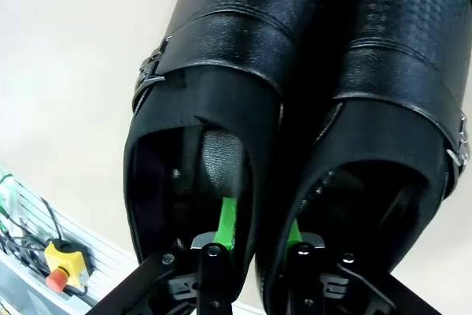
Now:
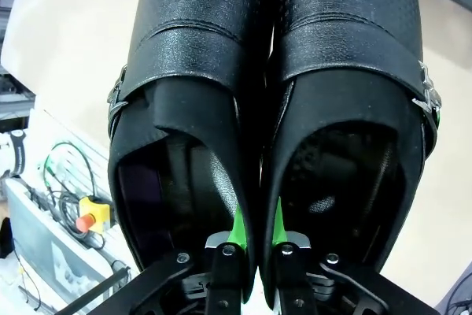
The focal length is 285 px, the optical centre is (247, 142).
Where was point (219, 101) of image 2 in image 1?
moved
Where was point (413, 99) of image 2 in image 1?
moved
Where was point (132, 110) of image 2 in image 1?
moved
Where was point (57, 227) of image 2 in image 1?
[29, 275]
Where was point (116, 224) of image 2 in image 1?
[96, 270]
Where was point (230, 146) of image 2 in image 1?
moved
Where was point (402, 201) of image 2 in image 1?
on the gripper
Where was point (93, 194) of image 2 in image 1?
[59, 236]
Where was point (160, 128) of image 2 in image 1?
moved
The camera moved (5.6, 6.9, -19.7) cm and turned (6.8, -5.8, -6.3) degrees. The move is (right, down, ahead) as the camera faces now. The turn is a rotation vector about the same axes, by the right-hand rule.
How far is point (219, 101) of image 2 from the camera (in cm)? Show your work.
Same point in image 1: it moved, so can't triangulate
Depth ~ 10.5 cm
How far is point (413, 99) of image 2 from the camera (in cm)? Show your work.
Same point in image 1: it moved, so can't triangulate
Depth ~ 9.7 cm
